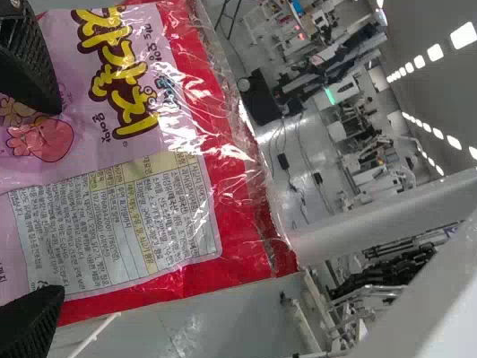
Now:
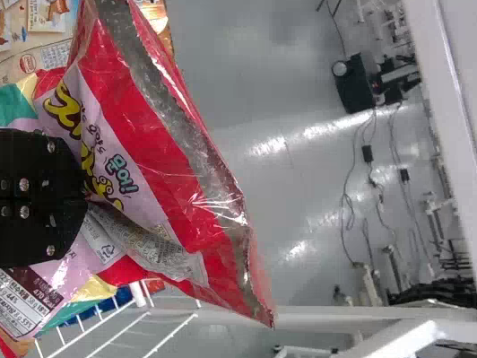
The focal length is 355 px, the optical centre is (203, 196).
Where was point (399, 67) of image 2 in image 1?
[296, 78]
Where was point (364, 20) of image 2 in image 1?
[256, 42]
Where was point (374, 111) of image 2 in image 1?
[282, 121]
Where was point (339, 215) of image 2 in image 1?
hidden
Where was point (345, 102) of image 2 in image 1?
[254, 116]
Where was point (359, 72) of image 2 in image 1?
[262, 85]
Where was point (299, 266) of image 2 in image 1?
hidden
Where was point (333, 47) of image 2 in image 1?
[235, 66]
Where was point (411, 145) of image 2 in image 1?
[318, 151]
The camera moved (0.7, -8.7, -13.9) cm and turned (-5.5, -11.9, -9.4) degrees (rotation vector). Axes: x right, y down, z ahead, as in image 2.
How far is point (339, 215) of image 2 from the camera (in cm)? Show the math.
Match in image 1: hidden, so can't triangulate
Estimated depth ≈ 340.4 cm
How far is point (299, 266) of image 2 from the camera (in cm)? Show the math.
Match in image 1: hidden, so can't triangulate
Estimated depth ≈ 273.1 cm
